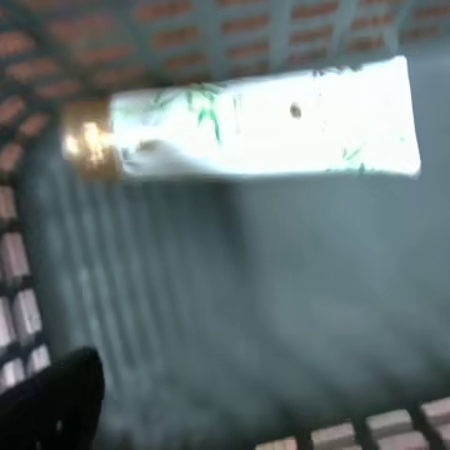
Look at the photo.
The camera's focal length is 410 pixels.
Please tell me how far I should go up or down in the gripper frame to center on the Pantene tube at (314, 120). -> 0.9 inches up
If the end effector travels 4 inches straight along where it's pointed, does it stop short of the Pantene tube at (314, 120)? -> yes
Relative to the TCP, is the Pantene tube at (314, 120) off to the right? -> yes
